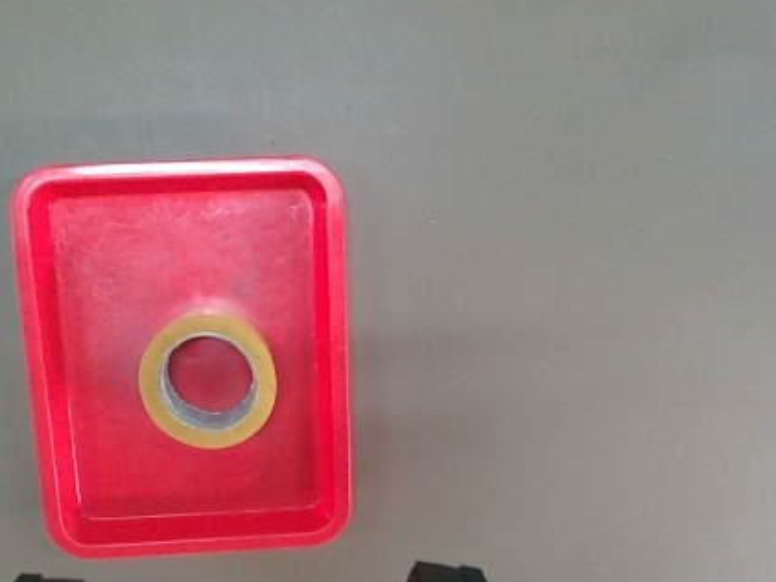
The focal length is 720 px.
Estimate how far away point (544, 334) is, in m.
0.631
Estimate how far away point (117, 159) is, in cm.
58.3
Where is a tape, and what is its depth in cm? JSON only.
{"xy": [207, 437], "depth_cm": 59.3}
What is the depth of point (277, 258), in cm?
60.6
